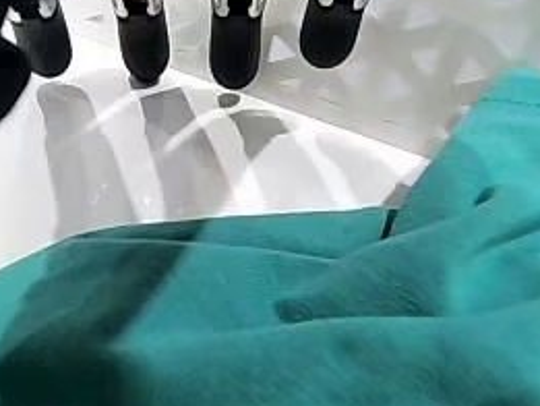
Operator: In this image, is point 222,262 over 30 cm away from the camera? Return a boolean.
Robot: false
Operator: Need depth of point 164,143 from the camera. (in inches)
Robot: 7.0 in
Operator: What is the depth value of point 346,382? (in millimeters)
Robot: 108 mm
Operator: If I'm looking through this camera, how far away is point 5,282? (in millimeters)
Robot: 130 mm
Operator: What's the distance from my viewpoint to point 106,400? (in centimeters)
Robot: 10.3 cm
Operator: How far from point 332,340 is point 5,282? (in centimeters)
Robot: 6.8 cm
